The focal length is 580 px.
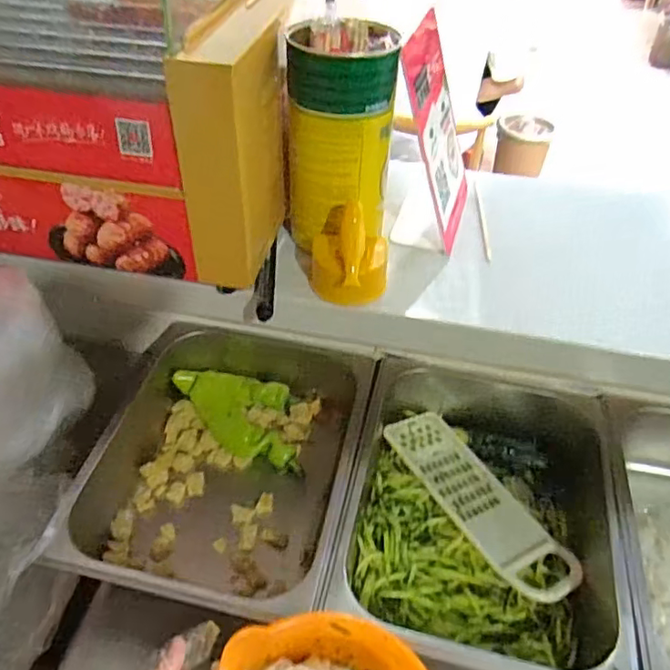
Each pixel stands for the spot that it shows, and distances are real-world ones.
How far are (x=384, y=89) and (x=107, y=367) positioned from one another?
1.711 feet

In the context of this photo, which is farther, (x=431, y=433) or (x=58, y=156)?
(x=431, y=433)

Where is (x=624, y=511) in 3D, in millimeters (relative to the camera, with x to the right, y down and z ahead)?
(283, 173, 572)

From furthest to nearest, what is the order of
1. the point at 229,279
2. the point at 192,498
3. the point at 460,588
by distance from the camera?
the point at 192,498 > the point at 460,588 > the point at 229,279

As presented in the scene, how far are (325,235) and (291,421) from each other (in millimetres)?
274

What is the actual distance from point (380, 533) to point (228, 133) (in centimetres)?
41.8

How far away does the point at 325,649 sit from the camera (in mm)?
501

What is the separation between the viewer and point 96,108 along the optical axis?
460 millimetres

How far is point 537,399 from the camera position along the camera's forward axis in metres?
0.72

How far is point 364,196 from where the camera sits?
565mm

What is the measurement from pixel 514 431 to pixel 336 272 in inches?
13.53

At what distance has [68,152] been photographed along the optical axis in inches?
19.01

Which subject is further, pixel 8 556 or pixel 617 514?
pixel 617 514

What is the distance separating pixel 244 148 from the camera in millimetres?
466

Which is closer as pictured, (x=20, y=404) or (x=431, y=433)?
(x=20, y=404)

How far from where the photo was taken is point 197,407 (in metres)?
0.71

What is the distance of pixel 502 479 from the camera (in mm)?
705

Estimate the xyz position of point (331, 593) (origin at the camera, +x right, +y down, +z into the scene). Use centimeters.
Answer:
(-0.3, 22.9, 51.7)

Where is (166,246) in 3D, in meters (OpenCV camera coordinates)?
(-0.152, -0.080, 0.525)

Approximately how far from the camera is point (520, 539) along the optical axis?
632 millimetres

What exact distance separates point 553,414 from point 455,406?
119mm

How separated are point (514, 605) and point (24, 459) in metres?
0.51

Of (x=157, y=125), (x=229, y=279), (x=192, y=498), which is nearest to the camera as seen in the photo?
(x=157, y=125)
